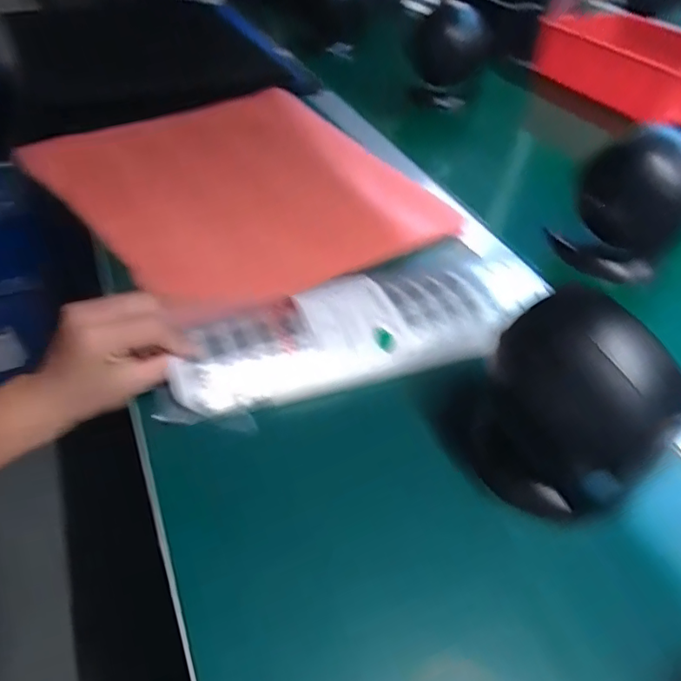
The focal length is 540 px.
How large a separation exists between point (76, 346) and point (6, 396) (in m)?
0.065

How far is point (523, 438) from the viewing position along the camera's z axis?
36.3 cm

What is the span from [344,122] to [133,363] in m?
0.680

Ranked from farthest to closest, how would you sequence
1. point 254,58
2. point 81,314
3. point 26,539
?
point 254,58
point 26,539
point 81,314

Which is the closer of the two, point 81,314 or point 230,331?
point 81,314

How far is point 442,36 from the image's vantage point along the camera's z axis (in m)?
0.808

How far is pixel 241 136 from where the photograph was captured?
0.787 m

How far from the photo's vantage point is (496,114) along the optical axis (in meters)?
0.902

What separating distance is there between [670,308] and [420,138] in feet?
1.825

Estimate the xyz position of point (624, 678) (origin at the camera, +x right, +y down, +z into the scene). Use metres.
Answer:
(0.204, 0.244, 0.386)

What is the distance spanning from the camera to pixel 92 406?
0.373m

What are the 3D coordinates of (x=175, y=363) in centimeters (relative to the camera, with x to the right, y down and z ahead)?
(-11.7, 1.6, 38.0)

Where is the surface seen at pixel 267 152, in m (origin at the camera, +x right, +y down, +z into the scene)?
(-0.112, -0.291, 0.829)

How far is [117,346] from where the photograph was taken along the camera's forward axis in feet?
1.171

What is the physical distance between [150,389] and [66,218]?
0.866 m

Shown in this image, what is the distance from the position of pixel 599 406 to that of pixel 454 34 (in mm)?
693

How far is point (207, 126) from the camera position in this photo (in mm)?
743

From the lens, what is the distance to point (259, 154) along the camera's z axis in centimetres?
82.8

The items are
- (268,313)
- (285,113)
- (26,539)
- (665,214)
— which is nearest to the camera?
(268,313)

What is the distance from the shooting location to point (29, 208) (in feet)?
3.412

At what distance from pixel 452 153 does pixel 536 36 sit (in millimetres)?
234

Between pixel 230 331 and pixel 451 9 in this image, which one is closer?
pixel 230 331

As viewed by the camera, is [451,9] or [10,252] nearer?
[451,9]
